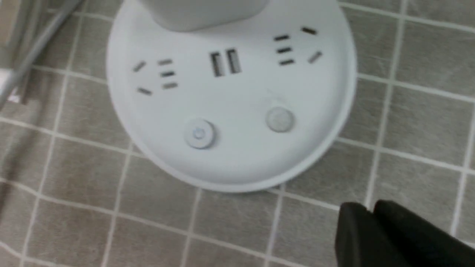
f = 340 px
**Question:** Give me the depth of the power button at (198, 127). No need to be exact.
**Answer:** About 0.17 metres.

